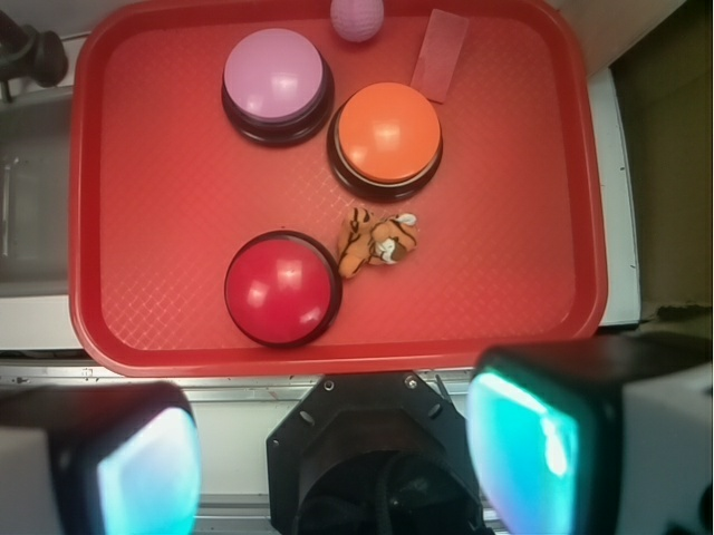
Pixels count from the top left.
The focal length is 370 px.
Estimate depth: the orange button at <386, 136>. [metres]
0.252 metres.

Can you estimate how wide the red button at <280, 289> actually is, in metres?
I'd estimate 0.081 metres.

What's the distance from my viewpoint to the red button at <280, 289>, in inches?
9.6 inches from the camera.

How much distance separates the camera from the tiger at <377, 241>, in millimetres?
Approximately 249 millimetres.

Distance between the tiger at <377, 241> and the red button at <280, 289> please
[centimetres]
My estimate is 7.2 centimetres.

